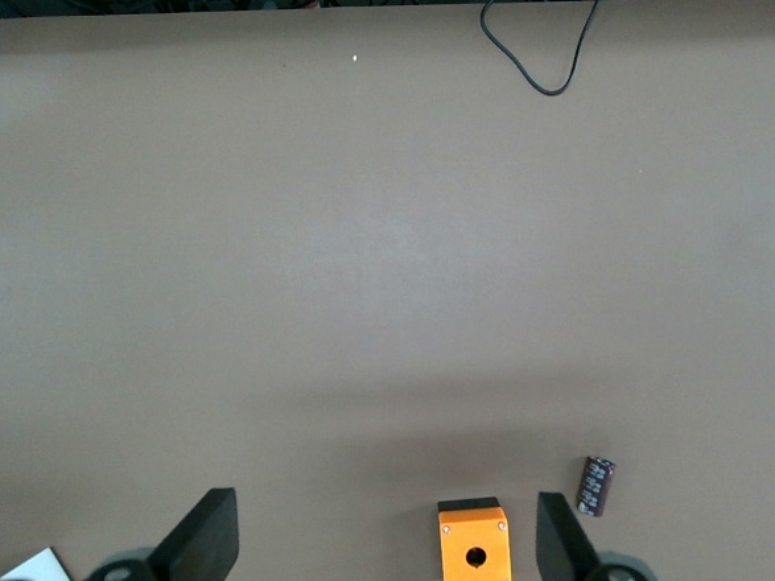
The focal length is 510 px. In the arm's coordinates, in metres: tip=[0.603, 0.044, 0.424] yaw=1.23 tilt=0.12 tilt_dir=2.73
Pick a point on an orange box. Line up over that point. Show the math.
Orange box: pixel (473, 524)
Going straight down, the gripper lands at: (410, 370)
Offset right in the image ≈ 0.065 m
Offset up in the image ≈ -0.159 m
Image right, in the arm's axes = (cos(yaw), sin(yaw)) = (cos(1.23), sin(1.23)) = (0.334, 0.942)
Image up, in the arm's axes = (-sin(yaw), cos(yaw)) = (-0.942, 0.334)
Move = offset right × image right + offset up × image up = 0.065 × (0.334, 0.942) + (-0.159) × (-0.942, 0.334) = (0.171, 0.008) m
New position = tip + move = (0.603, 0.044) + (0.171, 0.008) = (0.774, 0.052) m
Length of the move = √(0.171² + 0.008²) = 0.171 m
Lined up before moving (within 0.02 m)? 0.171 ≥ 0.02, so no
